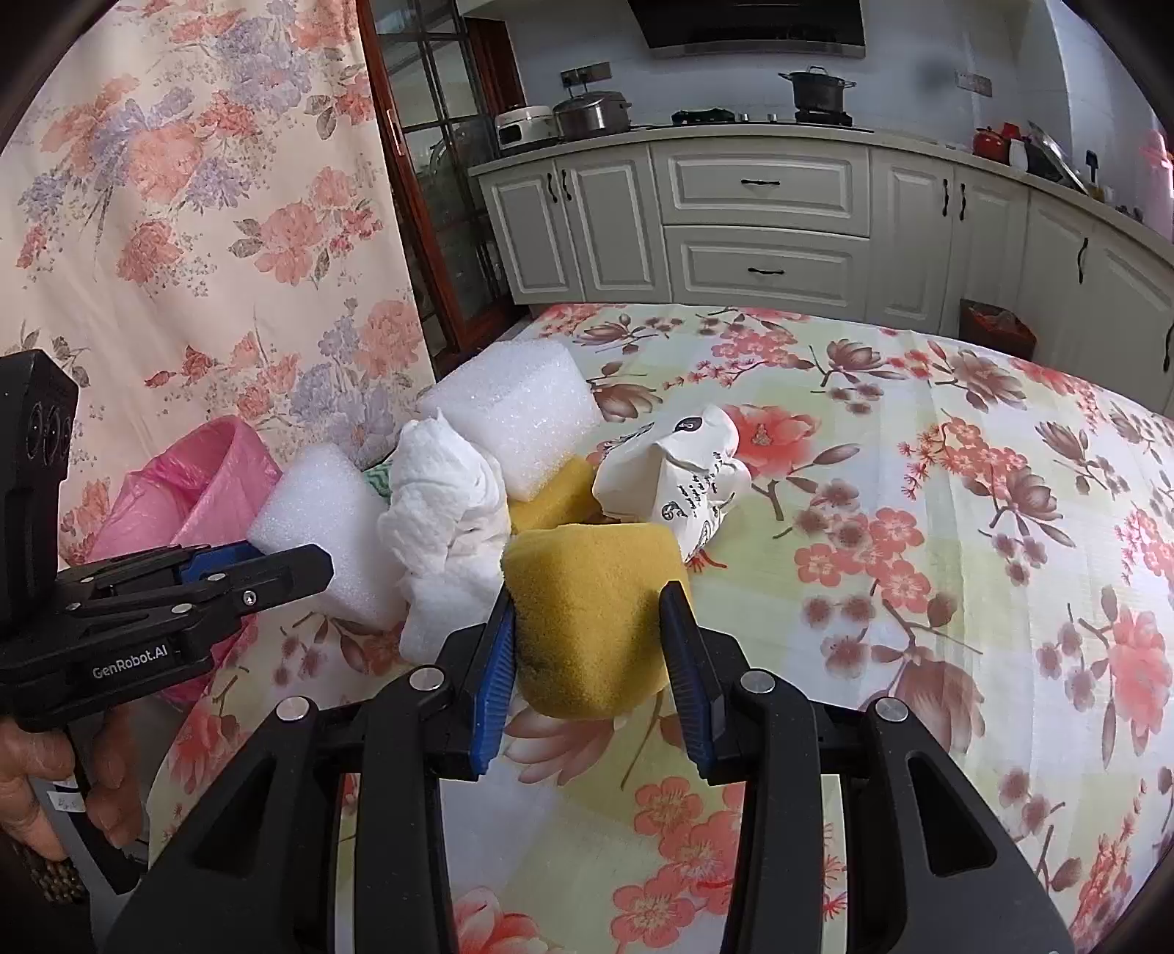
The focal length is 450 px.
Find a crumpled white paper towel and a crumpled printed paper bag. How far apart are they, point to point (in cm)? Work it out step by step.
Crumpled white paper towel: at (447, 514), depth: about 16.4 cm
Crumpled printed paper bag: at (682, 478), depth: about 18.6 cm
Offset across the image: about 9.3 cm
Depth offset = 18.6 - 16.4 = 2.2 cm
Total distance = sqrt(offset across the image^2 + depth offset^2) = sqrt(9.3^2 + 2.2^2) = 9.6 cm
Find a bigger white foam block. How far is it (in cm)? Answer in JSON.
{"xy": [514, 418], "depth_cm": 19.2}
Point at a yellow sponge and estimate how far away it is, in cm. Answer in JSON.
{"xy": [594, 608], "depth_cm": 9.9}
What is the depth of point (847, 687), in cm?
14.4
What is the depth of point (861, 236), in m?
1.105
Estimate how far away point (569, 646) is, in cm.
9.6
